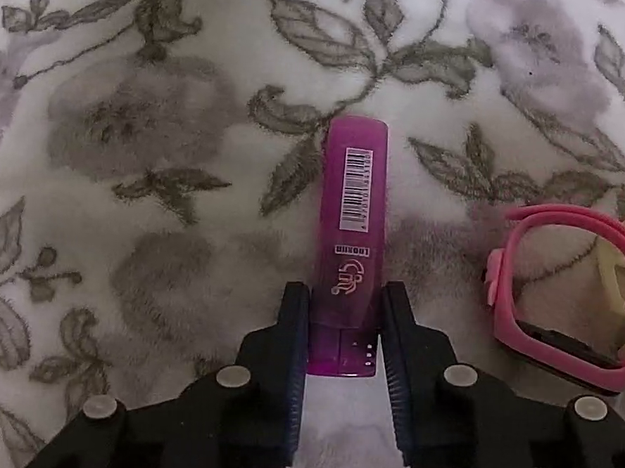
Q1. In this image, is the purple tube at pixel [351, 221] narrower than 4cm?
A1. Yes.

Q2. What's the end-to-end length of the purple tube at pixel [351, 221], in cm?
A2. 8.0cm.

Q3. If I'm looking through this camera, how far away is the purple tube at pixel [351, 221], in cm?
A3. 12.6cm.

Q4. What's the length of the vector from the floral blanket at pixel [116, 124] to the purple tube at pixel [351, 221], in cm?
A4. 9.2cm.

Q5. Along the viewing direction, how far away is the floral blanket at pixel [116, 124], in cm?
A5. 14.2cm.

